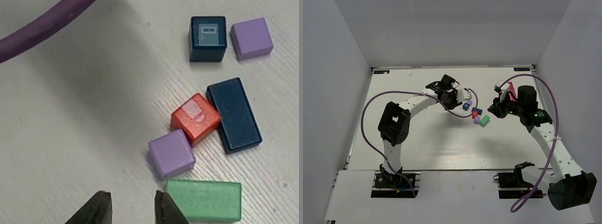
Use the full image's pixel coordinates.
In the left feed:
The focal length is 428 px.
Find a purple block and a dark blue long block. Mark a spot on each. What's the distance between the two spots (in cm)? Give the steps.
Purple block: pixel (171, 154), depth: about 33.6 cm
Dark blue long block: pixel (234, 113), depth: about 35.6 cm
Offset in the image plane: about 6.4 cm
Depth offset = 35.6 - 33.6 = 2.0 cm
Total distance = sqrt(offset in the image plane^2 + depth offset^2) = sqrt(6.4^2 + 2.0^2) = 6.7 cm
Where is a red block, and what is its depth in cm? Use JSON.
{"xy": [196, 116], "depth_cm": 34.1}
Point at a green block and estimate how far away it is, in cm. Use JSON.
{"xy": [205, 200], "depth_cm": 32.8}
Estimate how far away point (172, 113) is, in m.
0.344
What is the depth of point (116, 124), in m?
0.372
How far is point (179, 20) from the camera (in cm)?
39.1
